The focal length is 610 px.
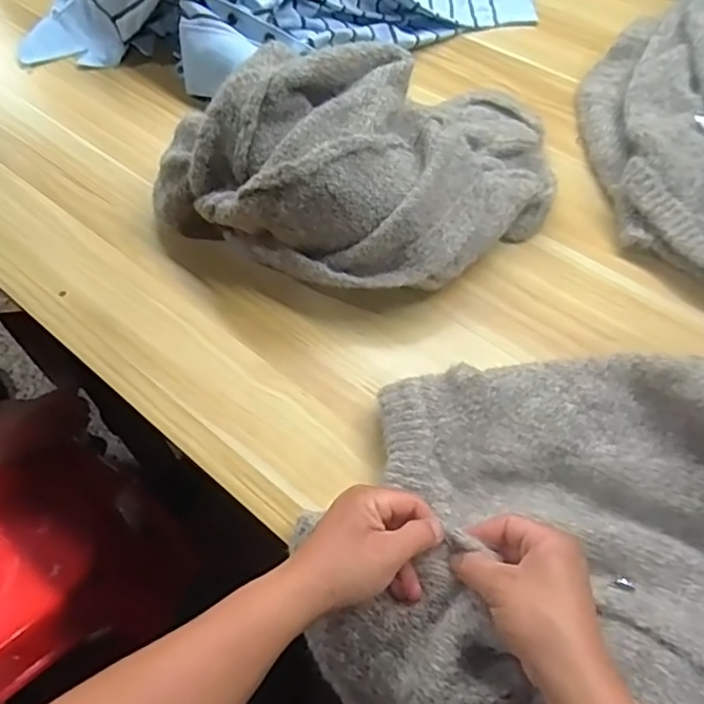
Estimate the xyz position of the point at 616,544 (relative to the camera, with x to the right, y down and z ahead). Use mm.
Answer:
(186, 136, 427)

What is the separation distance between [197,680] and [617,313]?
0.48m

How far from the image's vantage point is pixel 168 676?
0.33 m

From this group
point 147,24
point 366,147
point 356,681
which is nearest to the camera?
point 356,681

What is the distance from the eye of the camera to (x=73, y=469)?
71.6cm

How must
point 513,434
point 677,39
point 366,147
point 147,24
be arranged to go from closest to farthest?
point 513,434 → point 366,147 → point 677,39 → point 147,24

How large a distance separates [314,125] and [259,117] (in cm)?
5.0

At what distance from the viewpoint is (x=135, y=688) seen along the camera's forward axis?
319 millimetres

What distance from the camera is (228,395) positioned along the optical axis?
53.6 cm

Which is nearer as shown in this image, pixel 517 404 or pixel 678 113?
pixel 517 404

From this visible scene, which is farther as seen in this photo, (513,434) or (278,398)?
(278,398)

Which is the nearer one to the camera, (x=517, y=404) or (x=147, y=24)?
(x=517, y=404)

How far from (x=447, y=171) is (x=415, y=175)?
33 millimetres

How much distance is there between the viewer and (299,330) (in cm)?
58.3

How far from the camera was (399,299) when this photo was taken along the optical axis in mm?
604

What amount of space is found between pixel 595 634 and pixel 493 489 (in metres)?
0.15

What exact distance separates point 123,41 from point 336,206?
50.4cm

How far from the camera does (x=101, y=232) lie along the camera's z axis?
0.66 metres

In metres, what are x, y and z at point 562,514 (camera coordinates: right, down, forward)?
(0.154, 0.119, 0.443)

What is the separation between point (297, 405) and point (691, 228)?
0.42 meters

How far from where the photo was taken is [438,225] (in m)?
0.55

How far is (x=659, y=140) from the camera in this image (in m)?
0.62

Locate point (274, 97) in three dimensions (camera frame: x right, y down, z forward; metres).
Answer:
(-0.068, -0.224, 0.532)
